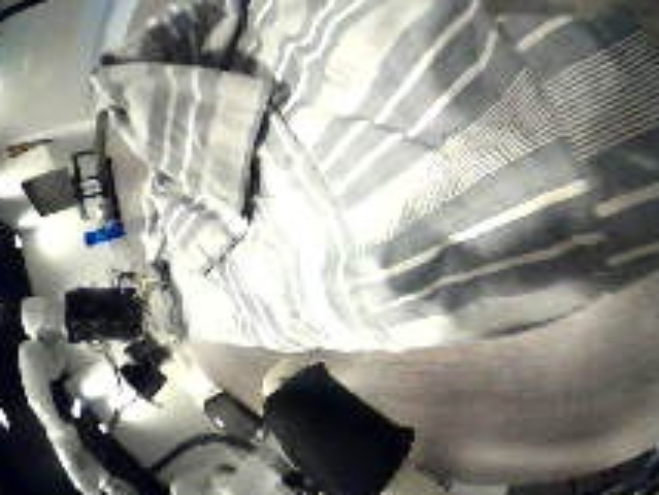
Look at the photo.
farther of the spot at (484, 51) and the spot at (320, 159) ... the spot at (320, 159)
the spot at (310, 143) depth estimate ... 4.5 inches
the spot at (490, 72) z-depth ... 1.9 inches
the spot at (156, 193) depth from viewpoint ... 7.0 inches
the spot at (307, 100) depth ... 4.2 inches
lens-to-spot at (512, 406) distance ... 4.4 inches
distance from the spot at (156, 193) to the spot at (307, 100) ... 6.3 inches
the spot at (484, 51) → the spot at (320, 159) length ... 3.4 inches
